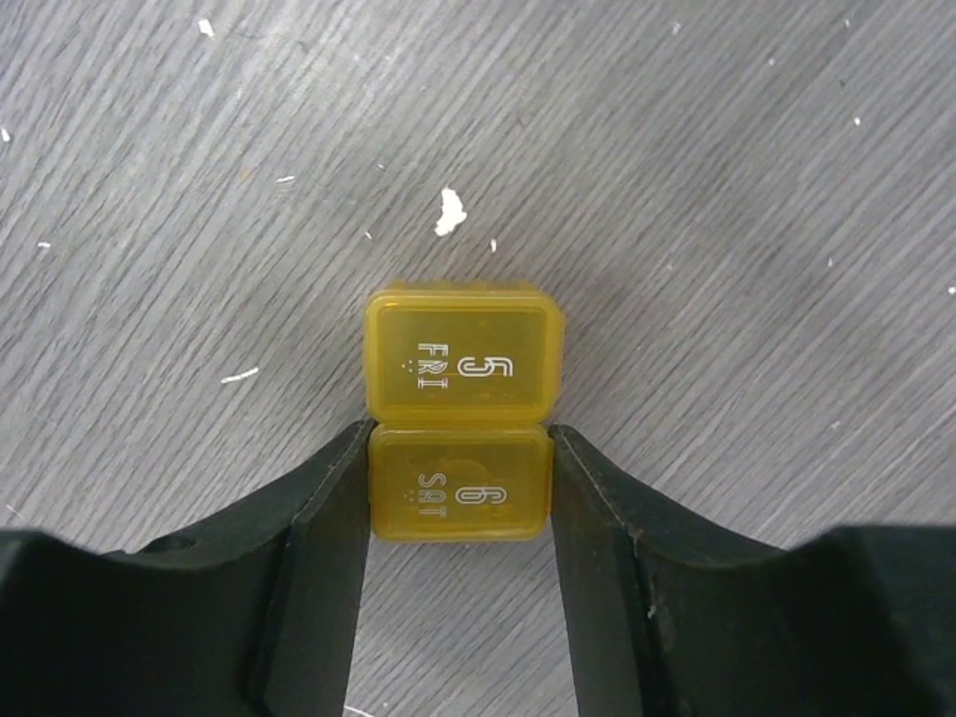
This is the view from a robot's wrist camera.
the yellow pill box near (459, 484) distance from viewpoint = 0.127 metres
